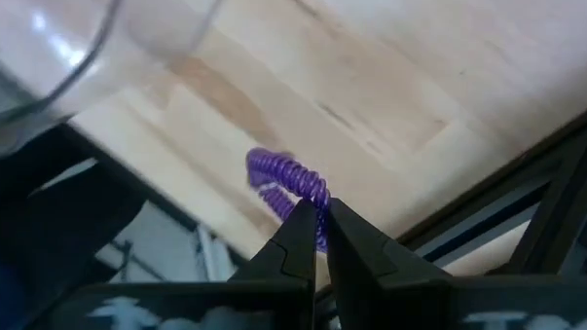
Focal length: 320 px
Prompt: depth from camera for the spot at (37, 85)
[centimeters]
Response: around 24.3 centimeters

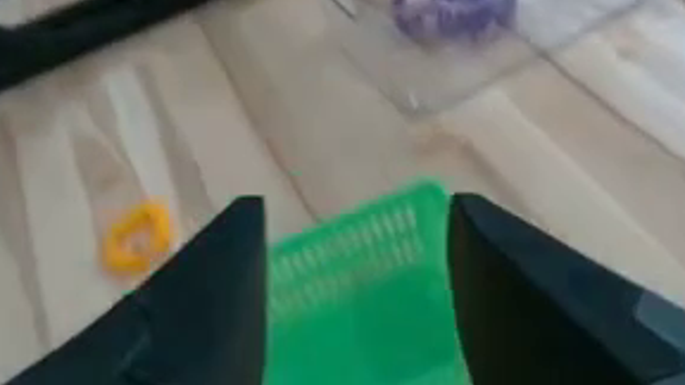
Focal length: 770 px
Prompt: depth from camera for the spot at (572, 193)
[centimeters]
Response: around 49.4 centimeters

